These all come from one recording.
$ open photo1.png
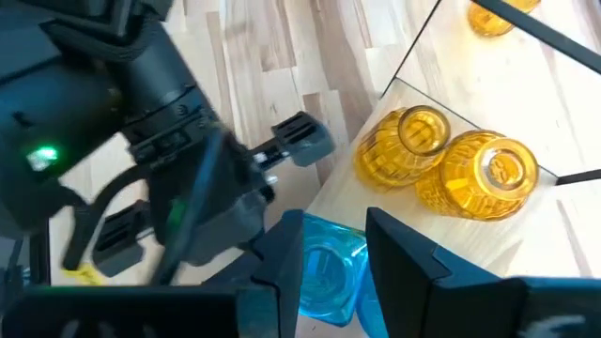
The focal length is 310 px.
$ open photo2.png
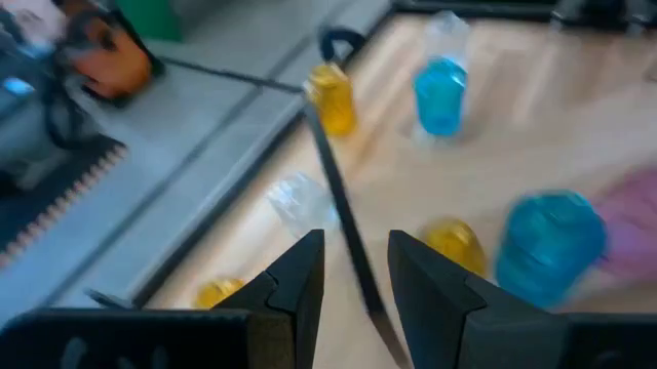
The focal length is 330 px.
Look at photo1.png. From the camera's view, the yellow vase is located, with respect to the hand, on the right.
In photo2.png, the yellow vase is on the right.
